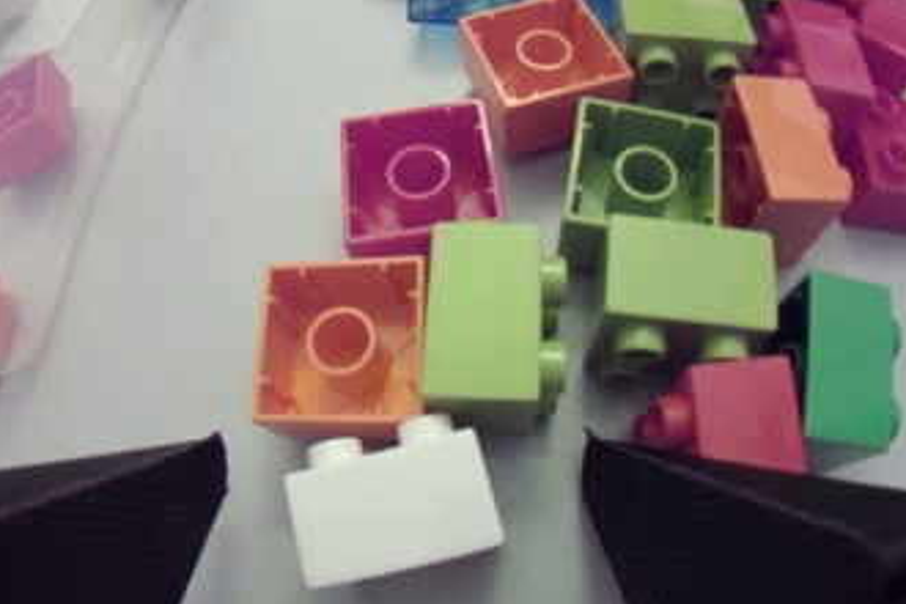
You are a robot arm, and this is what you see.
What's your best estimate of how long the white brick is in centimeters? Number only.

3.2

What depth does the camera see the white brick at in centimeters? Number only.

9.2

